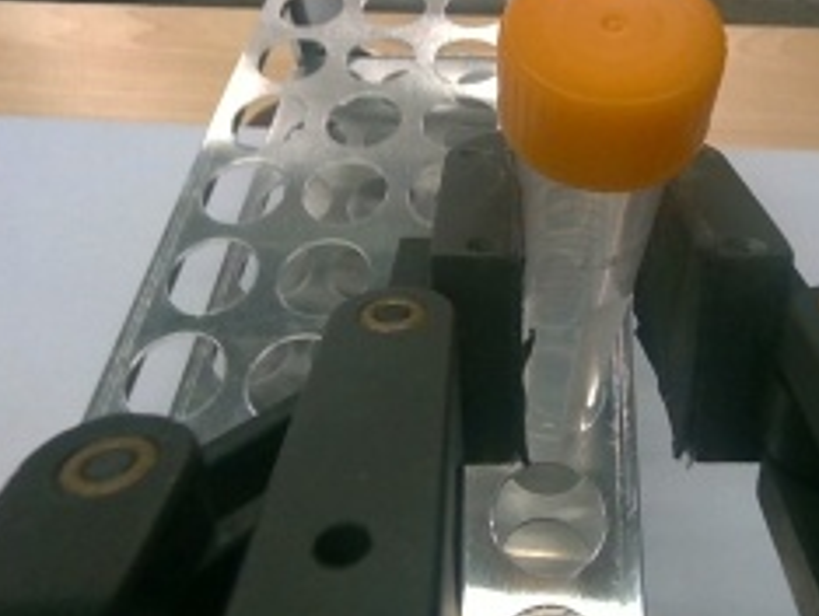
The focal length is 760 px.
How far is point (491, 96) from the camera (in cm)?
19.4
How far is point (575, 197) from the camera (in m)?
0.072
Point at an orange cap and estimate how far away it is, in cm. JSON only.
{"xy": [610, 22], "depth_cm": 6.3}
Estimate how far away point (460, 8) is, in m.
0.223
